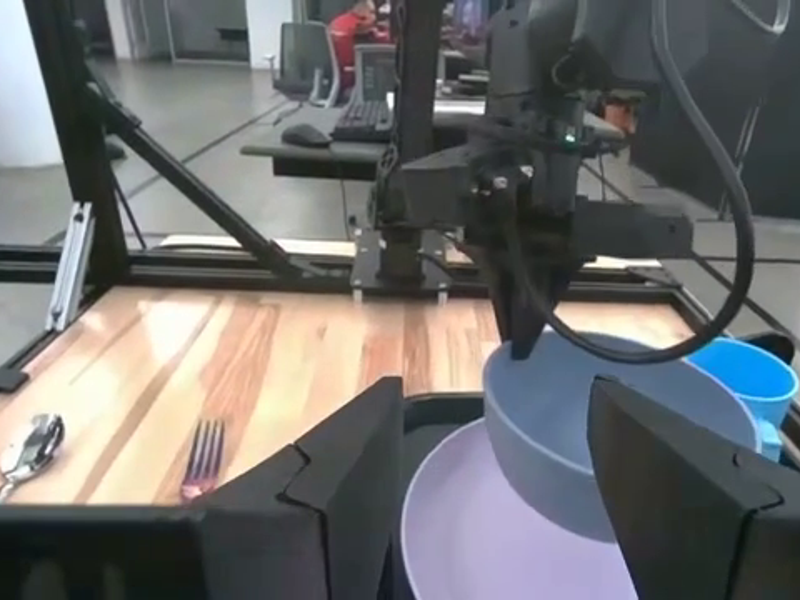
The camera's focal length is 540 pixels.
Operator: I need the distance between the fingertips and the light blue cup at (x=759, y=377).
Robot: 41.7 centimeters.
